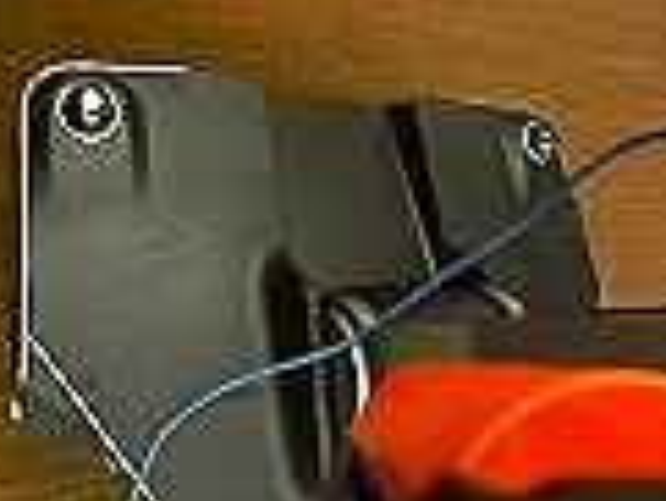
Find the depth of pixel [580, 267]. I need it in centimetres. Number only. 67.0
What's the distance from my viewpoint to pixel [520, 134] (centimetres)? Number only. 67.3
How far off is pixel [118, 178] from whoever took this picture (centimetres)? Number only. 42.7
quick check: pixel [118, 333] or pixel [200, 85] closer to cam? pixel [118, 333]
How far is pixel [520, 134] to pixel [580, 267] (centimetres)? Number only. 18.6
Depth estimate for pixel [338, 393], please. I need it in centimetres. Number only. 39.0
